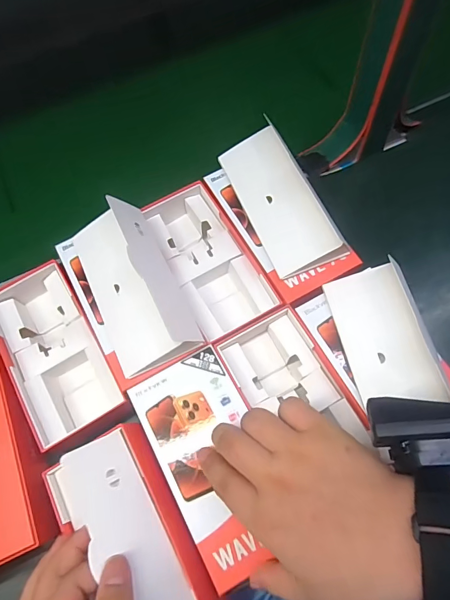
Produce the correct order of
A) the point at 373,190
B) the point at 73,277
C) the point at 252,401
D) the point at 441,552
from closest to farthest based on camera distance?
1. the point at 441,552
2. the point at 252,401
3. the point at 73,277
4. the point at 373,190

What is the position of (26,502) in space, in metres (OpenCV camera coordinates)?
(-0.169, 0.173, 0.334)

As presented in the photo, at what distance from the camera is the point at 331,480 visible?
0.821 feet

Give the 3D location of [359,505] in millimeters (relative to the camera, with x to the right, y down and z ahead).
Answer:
(81, 124, 236)

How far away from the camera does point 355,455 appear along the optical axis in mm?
259

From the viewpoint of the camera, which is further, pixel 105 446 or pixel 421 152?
pixel 421 152

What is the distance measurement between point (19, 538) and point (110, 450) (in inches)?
4.08

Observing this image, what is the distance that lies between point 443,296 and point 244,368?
0.242m

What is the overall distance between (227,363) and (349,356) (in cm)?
11.4

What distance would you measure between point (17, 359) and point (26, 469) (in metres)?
0.109

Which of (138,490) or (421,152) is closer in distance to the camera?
(138,490)

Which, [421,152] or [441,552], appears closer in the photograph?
[441,552]

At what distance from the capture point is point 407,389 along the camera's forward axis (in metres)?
0.326

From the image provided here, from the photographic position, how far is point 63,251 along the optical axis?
16.47 inches

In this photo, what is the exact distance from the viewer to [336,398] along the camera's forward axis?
366mm

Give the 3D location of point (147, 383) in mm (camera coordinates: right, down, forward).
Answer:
(-73, 78, 365)

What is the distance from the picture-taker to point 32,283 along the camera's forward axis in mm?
453

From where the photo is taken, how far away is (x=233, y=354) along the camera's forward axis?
388mm

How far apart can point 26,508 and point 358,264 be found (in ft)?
1.240

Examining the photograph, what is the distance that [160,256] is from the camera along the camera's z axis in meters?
0.409

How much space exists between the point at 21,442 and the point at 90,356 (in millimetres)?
97

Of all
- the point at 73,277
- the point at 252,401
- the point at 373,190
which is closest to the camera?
the point at 252,401

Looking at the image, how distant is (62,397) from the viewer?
1.344ft
